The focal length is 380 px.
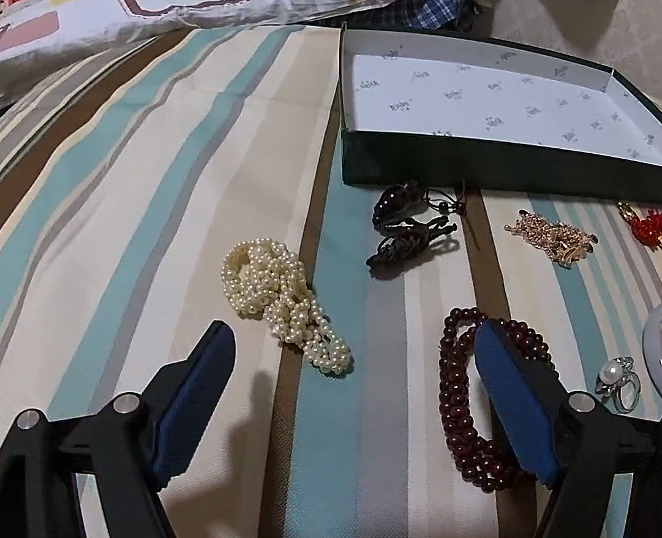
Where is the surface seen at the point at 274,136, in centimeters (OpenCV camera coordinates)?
(-3.8, -8.7, 23.7)

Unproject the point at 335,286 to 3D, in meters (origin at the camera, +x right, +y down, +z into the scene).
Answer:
(0.002, 0.008, 0.166)

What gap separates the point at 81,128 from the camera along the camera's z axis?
25.0 cm

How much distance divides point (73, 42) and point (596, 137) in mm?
657

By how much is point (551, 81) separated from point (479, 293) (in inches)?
12.73

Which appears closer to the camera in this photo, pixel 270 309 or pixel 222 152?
pixel 270 309

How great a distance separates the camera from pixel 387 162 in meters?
0.19

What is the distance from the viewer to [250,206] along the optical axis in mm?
194

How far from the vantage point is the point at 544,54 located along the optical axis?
0.31m

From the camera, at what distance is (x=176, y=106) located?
261 millimetres

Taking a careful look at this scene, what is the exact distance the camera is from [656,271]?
0.562 feet

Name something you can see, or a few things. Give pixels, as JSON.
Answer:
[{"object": "cream pearl necklace", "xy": [283, 306]}, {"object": "dark red bead bracelet", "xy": [454, 404]}]

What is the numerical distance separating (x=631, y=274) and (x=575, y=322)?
64 millimetres

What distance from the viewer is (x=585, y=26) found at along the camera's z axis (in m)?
0.64

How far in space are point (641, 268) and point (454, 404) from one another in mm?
156

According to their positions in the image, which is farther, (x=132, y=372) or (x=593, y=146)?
(x=593, y=146)

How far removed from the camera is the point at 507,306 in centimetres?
16.0

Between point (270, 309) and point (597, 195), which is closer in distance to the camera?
point (270, 309)
